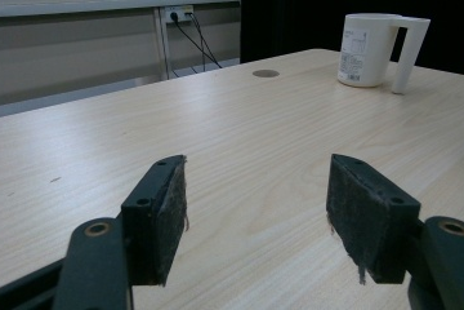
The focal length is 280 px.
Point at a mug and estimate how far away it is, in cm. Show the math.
Pixel: (366, 49)
Edges: (342, 46), (417, 57)
Size in the image = √((417 − 342)² + (57 − 46)²) = 76 px
True size ≈ 9.9 cm
Distance from the camera = focal length × true size / size in the image = 280 × 9.9 / 76 = 36.5 cm
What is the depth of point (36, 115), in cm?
34.9
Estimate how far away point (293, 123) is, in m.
0.32
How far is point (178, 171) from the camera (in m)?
0.09
